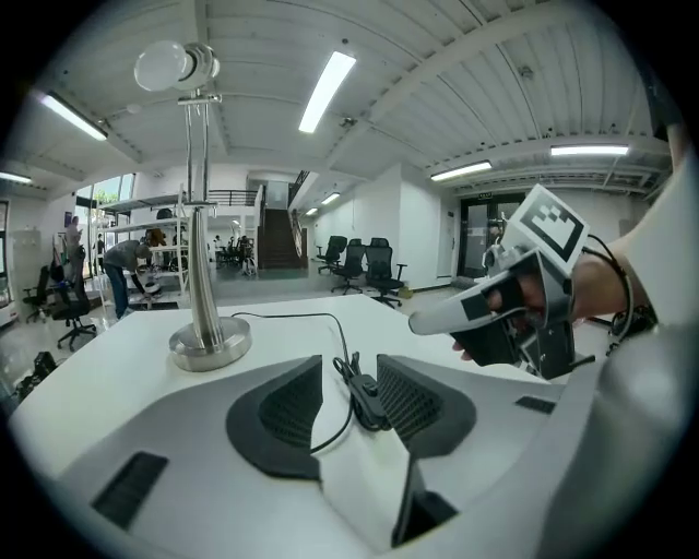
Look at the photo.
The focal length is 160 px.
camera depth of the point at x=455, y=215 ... 4.09 m
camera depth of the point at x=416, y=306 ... 2.89 m
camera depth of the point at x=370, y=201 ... 3.83 m
